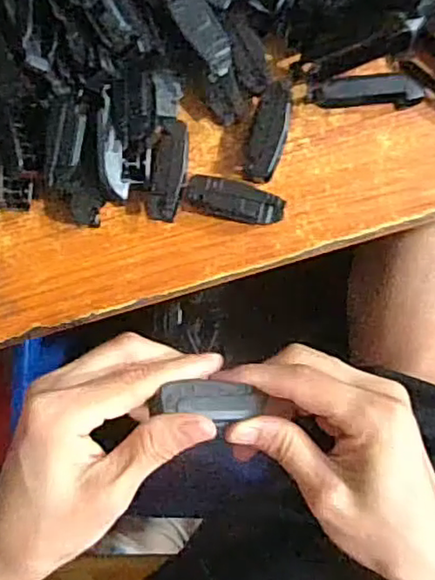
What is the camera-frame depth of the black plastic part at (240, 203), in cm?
31.2
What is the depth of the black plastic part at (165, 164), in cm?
31.6
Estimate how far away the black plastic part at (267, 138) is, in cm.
31.2
